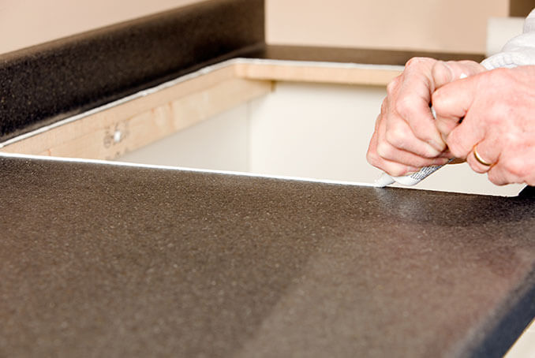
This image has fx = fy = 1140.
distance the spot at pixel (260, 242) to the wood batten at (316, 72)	0.81 m
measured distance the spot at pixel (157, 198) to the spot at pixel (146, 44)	0.55 m
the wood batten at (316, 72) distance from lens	1.97 m
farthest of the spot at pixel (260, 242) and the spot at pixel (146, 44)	The spot at pixel (146, 44)
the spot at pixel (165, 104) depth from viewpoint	1.79 m
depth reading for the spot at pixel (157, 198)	1.30 m
